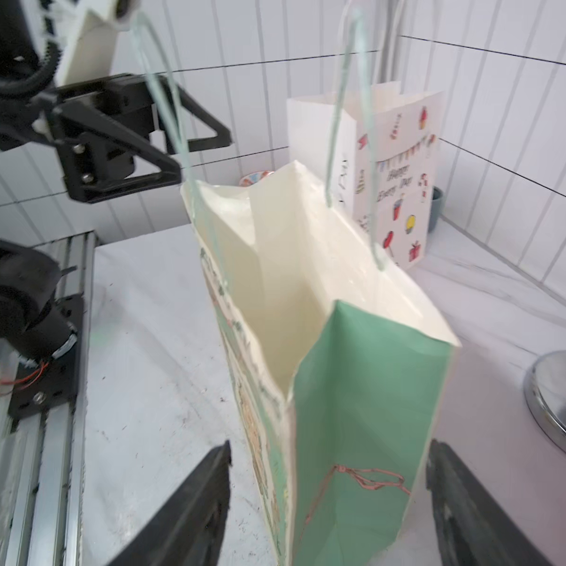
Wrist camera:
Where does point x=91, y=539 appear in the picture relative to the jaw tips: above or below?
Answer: below
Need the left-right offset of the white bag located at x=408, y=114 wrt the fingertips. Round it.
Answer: 10 cm to the right
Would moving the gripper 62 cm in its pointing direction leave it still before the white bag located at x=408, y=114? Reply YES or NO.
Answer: NO
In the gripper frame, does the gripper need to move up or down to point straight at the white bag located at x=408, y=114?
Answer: up
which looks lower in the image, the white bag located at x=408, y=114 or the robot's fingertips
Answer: the robot's fingertips
